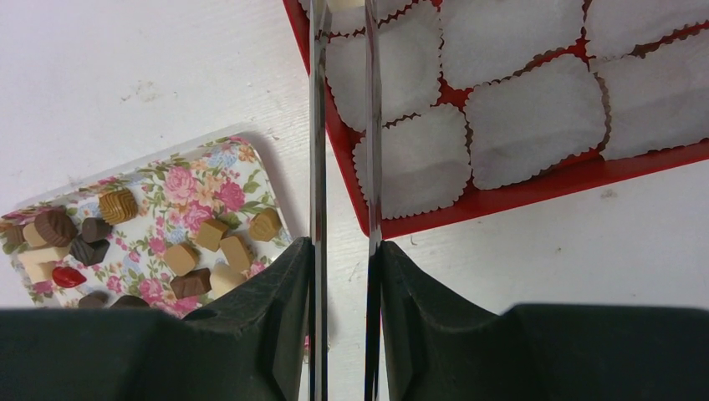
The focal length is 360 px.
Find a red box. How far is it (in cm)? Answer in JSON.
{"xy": [584, 171], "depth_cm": 23.7}
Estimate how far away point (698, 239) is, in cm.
25.9
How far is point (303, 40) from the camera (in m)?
0.23
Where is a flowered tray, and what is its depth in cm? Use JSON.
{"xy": [205, 183], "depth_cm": 31.2}
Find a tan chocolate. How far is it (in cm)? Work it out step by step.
Position in the image: (181, 256)
Edge pixels: (172, 246), (190, 270)
Size in the image = sqrt((190 - 172)^2 + (270 - 246)^2) = 30 px
Real size ≈ 2.7 cm
Depth = focal length * real size / size in the image = 360 * 2.7 / 30 = 32.4 cm
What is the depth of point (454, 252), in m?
0.29
